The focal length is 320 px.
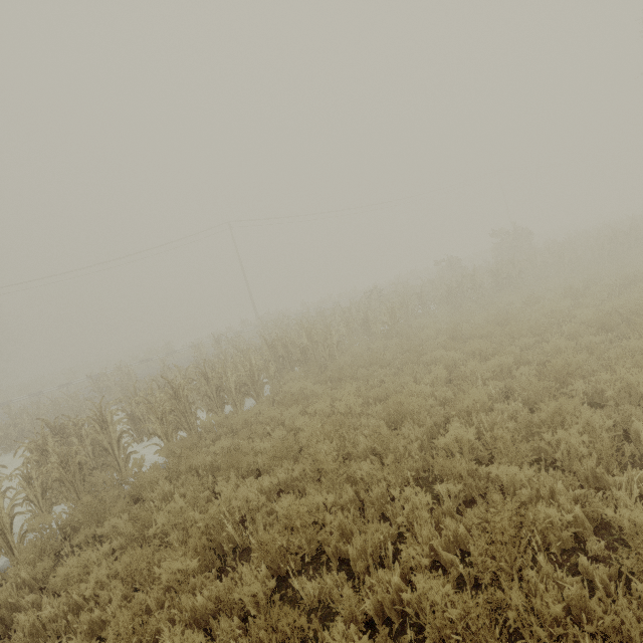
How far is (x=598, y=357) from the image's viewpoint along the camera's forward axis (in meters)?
6.35

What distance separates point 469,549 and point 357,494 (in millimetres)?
1675

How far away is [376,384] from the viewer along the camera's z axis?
8.48 metres

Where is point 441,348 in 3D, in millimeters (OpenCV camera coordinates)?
(3483, 772, 9328)

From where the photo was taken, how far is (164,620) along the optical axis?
3232 millimetres

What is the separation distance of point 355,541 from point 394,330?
10.0 m

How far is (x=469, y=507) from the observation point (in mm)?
4051

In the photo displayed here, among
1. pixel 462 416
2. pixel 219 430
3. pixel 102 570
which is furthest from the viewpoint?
pixel 219 430

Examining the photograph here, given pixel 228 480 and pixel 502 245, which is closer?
pixel 228 480

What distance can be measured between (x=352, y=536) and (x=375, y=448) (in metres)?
1.52

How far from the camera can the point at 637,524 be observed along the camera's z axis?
2.89m

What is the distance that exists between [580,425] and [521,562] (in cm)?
231

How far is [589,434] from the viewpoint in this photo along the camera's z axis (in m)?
4.42

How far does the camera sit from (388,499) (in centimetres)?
407

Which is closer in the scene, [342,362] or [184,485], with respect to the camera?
[184,485]

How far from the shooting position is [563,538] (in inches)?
126

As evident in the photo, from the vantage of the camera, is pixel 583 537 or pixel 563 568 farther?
pixel 583 537

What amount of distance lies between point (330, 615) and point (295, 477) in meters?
2.25

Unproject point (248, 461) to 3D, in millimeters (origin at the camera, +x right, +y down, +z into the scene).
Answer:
(-1388, 2670, 6125)

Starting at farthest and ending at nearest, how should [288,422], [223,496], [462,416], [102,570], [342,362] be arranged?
[342,362]
[288,422]
[462,416]
[223,496]
[102,570]

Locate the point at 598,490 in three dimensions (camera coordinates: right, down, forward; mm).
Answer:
(3255, 1991, 3781)

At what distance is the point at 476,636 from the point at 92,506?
6276mm

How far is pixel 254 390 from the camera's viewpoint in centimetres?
1050
